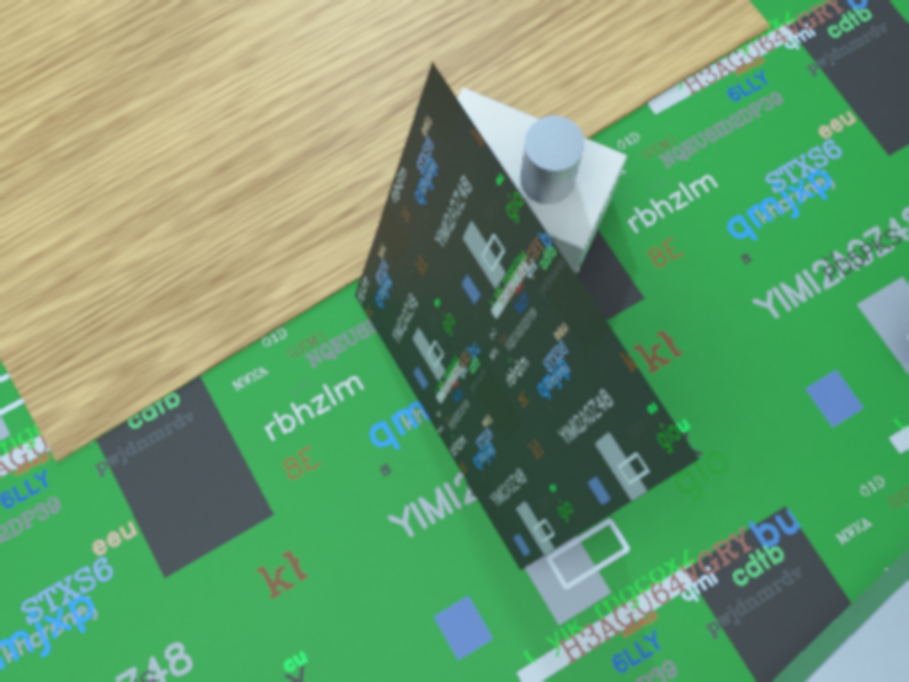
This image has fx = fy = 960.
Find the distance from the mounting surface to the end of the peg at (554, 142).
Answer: 27 mm
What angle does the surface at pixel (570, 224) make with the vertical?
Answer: 90 degrees
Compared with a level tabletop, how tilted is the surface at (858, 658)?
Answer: 0 degrees
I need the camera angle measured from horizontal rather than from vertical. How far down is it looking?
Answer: 74 degrees
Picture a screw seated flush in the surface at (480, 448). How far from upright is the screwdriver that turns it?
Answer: 73 degrees
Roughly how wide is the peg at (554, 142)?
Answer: 19 mm
